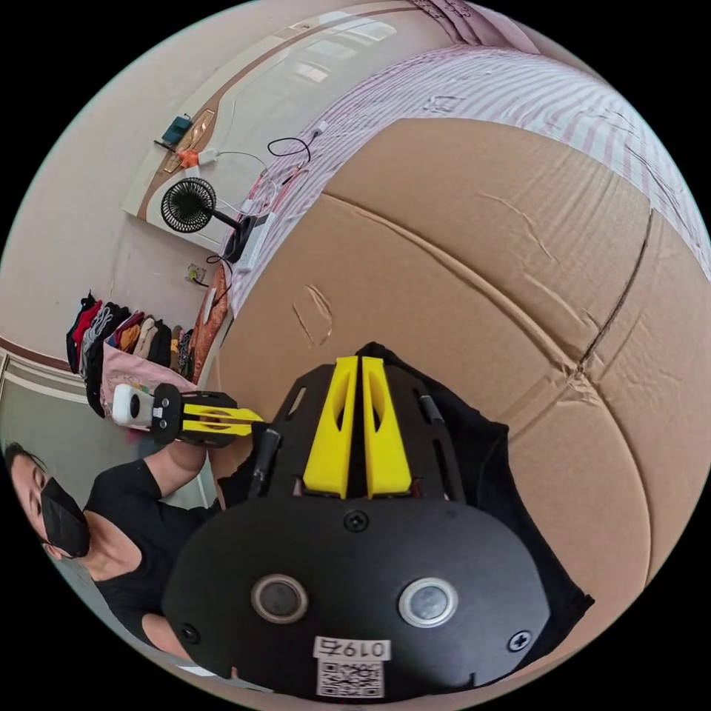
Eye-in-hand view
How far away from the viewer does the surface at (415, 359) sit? 235 mm
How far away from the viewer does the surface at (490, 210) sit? 192 mm
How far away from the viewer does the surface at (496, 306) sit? 186 mm
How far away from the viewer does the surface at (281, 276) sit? 469 mm
